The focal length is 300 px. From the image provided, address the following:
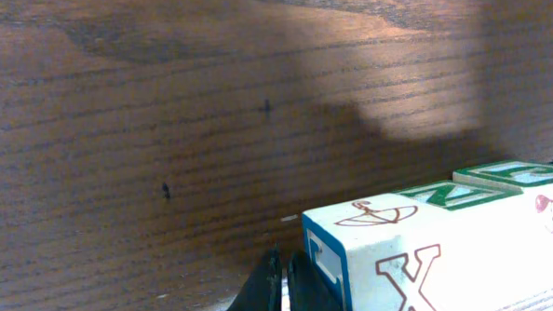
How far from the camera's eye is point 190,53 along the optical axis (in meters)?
0.09

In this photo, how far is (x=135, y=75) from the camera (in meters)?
0.08

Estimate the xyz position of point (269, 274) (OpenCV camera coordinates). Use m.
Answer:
(-0.002, 0.029, 0.075)

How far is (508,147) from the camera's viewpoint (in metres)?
0.12

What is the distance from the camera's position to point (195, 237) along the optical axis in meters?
0.09

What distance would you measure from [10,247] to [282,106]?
8.2cm

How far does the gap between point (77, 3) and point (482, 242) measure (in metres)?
0.12

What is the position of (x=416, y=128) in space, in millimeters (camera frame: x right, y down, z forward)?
(49, -9, 105)

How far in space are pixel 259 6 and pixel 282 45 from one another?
0.042ft

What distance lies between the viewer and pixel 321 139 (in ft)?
0.32

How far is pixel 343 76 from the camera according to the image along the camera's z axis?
0.10 metres

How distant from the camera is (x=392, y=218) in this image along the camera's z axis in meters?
0.08

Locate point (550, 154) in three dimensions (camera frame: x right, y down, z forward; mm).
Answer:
(114, -1, 121)

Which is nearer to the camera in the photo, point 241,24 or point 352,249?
point 352,249

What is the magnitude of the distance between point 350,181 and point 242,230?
39mm

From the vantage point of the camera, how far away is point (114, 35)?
82 mm

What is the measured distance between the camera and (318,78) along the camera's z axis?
9.6 centimetres

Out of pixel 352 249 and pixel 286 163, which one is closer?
pixel 352 249

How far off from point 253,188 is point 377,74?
5.6 centimetres

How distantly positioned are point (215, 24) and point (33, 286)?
8.7 centimetres
